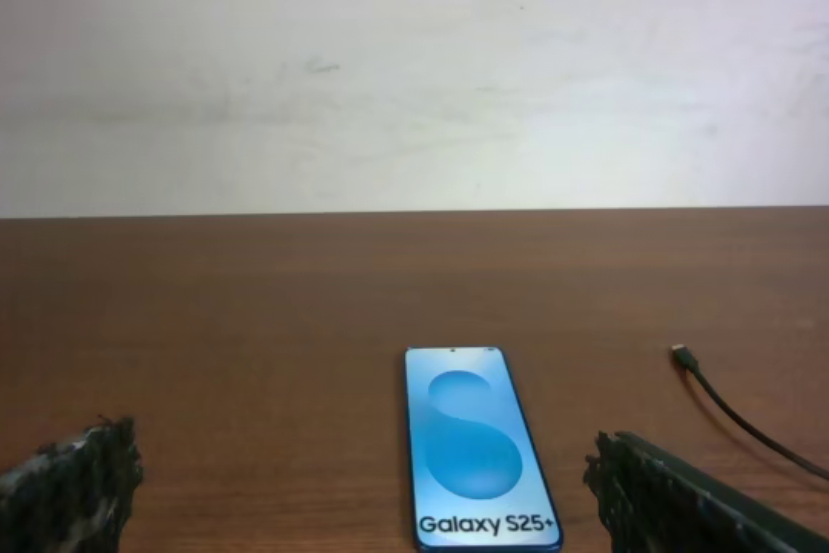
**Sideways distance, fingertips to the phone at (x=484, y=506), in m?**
right by 0.060m

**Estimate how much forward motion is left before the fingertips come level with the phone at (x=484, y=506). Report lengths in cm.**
11.6cm

